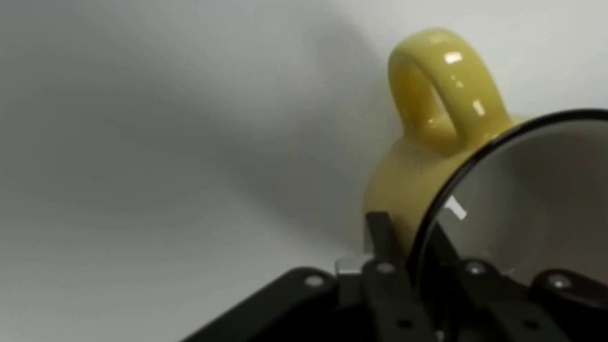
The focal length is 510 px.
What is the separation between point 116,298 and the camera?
24.3 cm

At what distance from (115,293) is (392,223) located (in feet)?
0.478

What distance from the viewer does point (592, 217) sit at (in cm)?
19.4

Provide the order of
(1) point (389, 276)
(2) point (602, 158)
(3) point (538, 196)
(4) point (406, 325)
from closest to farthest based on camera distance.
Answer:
(4) point (406, 325)
(1) point (389, 276)
(2) point (602, 158)
(3) point (538, 196)

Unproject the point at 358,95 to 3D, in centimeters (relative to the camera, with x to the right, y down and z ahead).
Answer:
(2.4, -3.3, 22.5)

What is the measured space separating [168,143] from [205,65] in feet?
0.125

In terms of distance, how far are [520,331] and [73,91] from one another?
0.196 meters

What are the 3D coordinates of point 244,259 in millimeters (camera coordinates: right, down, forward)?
(-28, 43, 242)

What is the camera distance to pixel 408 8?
218mm

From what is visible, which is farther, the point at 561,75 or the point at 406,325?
the point at 561,75

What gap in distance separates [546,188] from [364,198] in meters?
0.077

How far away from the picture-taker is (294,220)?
0.238 m

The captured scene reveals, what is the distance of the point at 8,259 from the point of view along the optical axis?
235mm

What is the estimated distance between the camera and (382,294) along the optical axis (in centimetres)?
11.4

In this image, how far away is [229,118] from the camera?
0.737 ft

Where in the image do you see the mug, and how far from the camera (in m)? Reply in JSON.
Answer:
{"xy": [593, 205], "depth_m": 0.193}

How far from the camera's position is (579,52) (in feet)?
0.745

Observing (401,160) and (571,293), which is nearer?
(571,293)
